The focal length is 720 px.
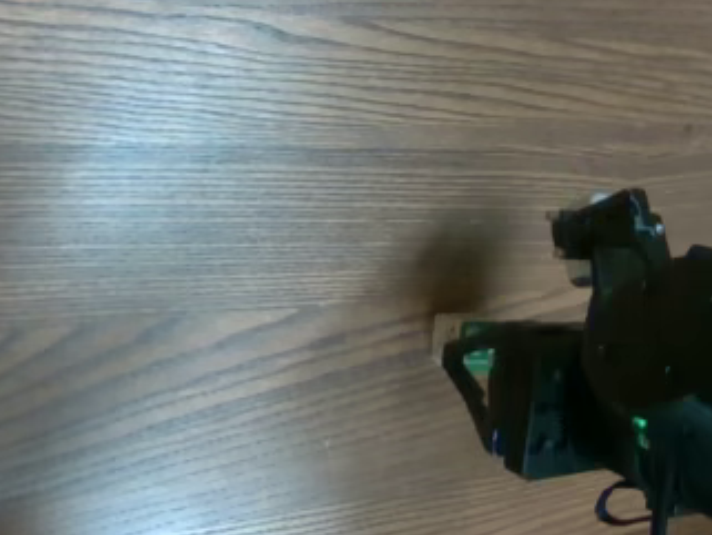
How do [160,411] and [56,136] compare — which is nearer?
[56,136]

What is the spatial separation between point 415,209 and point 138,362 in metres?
0.183

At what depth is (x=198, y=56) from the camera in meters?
0.376

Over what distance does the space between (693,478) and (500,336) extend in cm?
11.3

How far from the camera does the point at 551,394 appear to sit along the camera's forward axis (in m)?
0.320

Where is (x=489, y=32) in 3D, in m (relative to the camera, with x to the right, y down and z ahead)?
(0.081, -0.144, 0.446)

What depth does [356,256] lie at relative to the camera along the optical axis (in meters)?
0.423

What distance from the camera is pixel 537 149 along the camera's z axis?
46.8 centimetres

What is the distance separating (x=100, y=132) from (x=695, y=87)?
40.6cm

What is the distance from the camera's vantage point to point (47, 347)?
1.177 feet

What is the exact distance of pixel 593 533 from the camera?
515 millimetres

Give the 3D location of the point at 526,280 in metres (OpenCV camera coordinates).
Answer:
(0.111, 0.009, 0.474)

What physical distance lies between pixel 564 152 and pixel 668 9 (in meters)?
0.131

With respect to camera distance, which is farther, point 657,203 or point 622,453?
point 657,203

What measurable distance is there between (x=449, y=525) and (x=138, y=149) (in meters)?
0.301

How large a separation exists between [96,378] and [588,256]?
0.253 meters

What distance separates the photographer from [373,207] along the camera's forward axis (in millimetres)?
425

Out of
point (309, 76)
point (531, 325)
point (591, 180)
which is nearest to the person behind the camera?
point (531, 325)

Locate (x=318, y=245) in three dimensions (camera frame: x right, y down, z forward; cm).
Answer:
(-2.2, -1.3, 41.3)

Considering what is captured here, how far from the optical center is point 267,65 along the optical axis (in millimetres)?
392

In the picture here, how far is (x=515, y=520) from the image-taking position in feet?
1.600

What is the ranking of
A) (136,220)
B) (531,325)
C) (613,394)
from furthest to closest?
(136,220), (531,325), (613,394)
